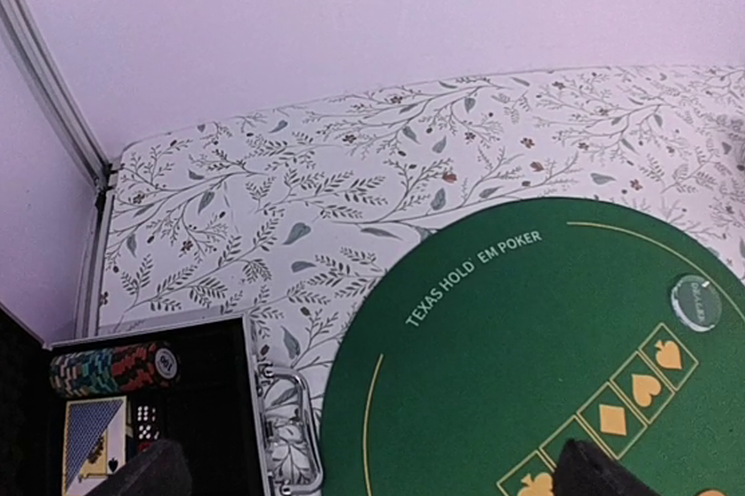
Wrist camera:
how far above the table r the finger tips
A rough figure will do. The drop is 26 cm.
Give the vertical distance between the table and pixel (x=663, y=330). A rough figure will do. Its height is 0 cm.
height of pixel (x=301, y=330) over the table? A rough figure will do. Its height is 0 cm.
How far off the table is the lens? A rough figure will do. The camera is at 37 cm.
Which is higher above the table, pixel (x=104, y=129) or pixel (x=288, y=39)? It's pixel (x=288, y=39).
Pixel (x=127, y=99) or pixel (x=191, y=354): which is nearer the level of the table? It's pixel (x=191, y=354).
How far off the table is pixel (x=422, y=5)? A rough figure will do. Its height is 12 cm.
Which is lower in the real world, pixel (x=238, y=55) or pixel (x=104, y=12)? It's pixel (x=238, y=55).
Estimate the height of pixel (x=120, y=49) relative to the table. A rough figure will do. It's 14 cm up.
